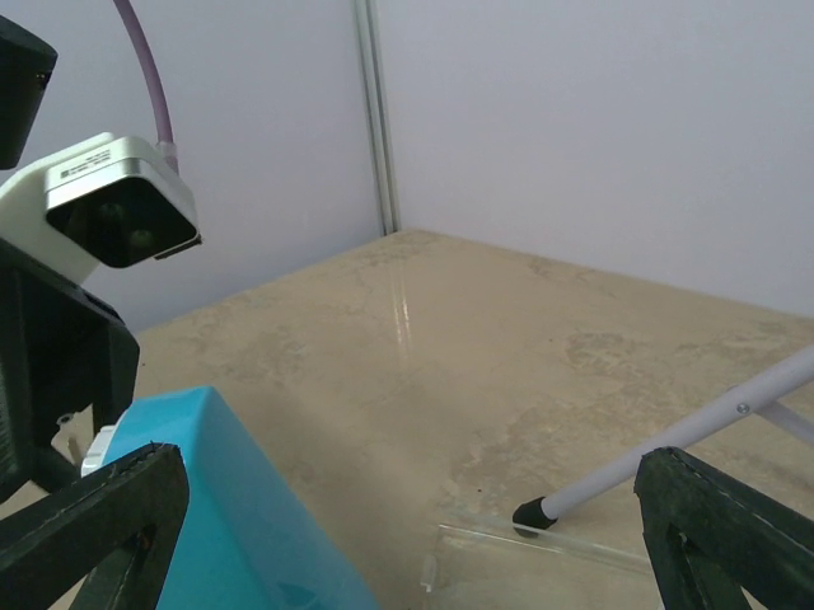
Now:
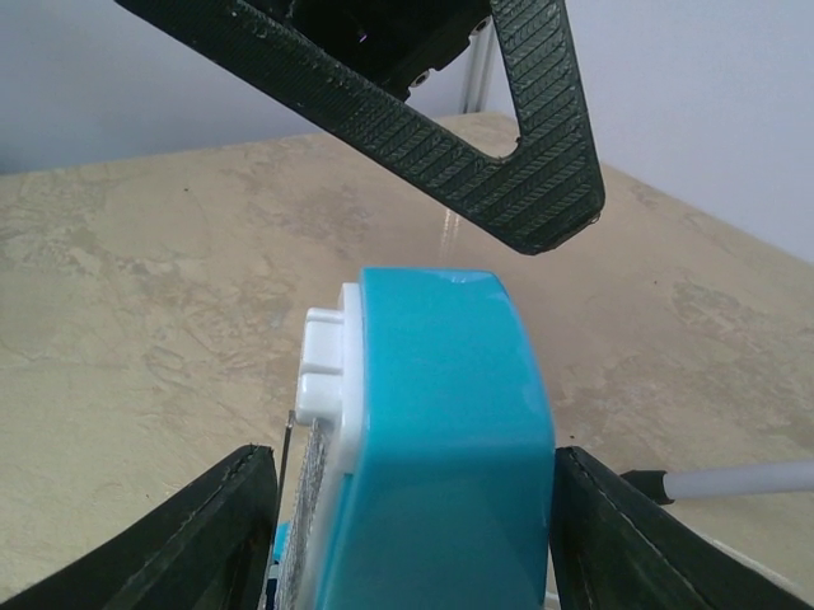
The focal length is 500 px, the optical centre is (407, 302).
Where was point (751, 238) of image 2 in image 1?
[633, 280]
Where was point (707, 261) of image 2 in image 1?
[596, 309]
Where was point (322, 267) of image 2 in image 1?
[262, 401]
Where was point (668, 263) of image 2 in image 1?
[561, 321]
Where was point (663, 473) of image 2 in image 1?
[542, 499]
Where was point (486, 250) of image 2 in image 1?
[403, 351]
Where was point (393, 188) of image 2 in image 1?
[322, 318]
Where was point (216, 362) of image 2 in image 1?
hidden
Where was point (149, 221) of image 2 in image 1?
hidden
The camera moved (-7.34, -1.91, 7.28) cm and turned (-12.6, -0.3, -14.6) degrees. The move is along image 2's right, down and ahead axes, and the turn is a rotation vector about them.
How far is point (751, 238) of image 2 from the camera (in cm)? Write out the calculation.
In image 1: (633, 280)
Lens distortion: small
Corrected for the turn = (633, 280) rotated by (12.6, 0.3, 14.6) degrees = (653, 229)
Disparity in x = 653 − 751 = -98 px
Pixels from centre = 653 − 407 = 246 px
Depth = (focal length × move right − pixels from centre × move ahead) ÷ disparity = (500 × (-7.34) − 246 × 7.28) ÷ (-98) = (-3670 − 1790.88) ÷ (-98) = -5460.88 ÷ (-98) = 55.7 cm
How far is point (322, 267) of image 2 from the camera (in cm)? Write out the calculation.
In image 1: (262, 401)
Lens distortion: small
Corrected for the turn = (262, 401) rotated by (12.6, 0.3, 14.6) degrees = (260, 252)
Disparity in x = 260 − 322 = -62 px
Pixels from centre = 260 − 407 = -147 px
Depth = (focal length × move right − pixels from centre × move ahead) ÷ disparity = (500 × (-7.34) − (-147) × 7.28) ÷ (-62) = (-3670 − (-1070.16)) ÷ (-62) = -2599.84 ÷ (-62) = 41.9 cm
